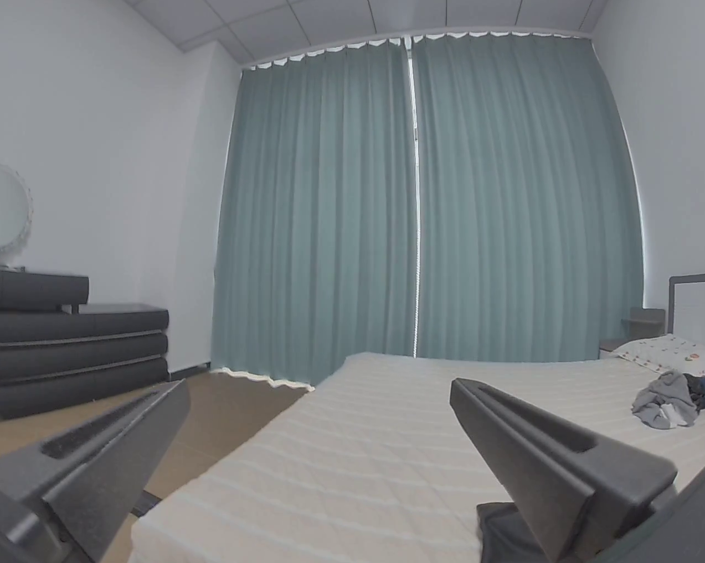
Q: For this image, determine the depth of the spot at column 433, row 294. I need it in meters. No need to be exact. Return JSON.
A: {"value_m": 1.9}
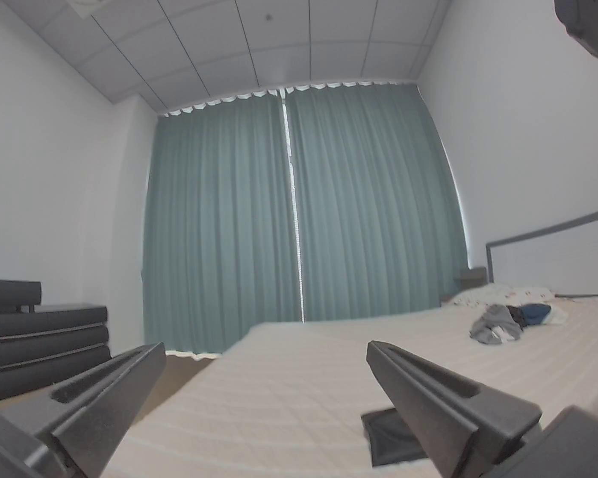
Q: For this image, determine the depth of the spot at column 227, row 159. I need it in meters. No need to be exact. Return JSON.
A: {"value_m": 2.2}
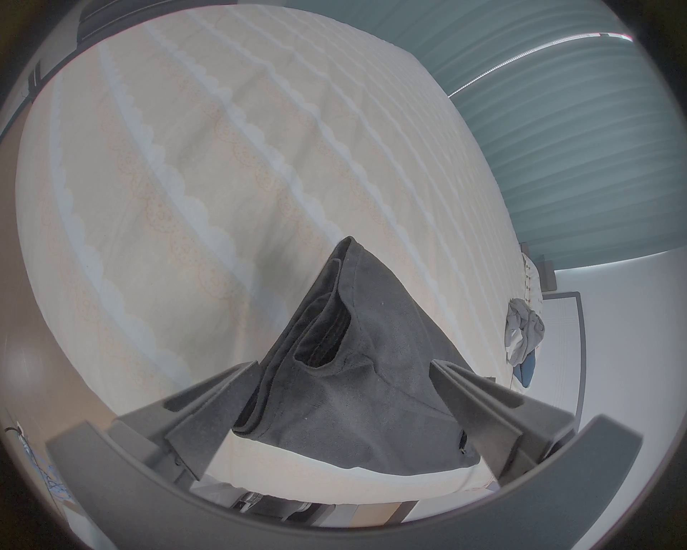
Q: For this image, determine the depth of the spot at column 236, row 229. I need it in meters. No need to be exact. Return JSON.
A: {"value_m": 0.1}
